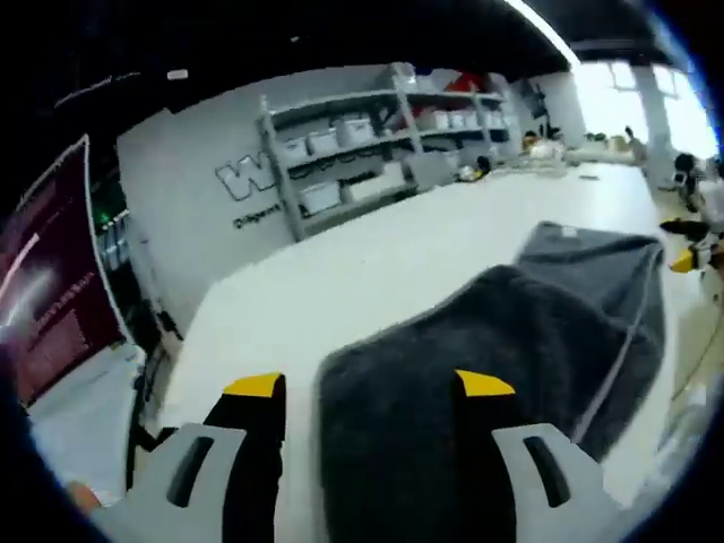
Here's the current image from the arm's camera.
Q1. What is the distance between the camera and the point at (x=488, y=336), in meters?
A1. Approximately 0.227 meters.

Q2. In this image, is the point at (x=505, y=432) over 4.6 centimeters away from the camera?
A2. Yes.

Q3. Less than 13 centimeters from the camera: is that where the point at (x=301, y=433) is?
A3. No.

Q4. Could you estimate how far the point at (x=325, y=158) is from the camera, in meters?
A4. Approximately 2.589 meters.

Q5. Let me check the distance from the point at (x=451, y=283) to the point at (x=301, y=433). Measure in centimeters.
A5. Approximately 30.2 centimeters.

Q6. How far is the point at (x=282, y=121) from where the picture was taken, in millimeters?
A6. Approximately 2039 millimeters.

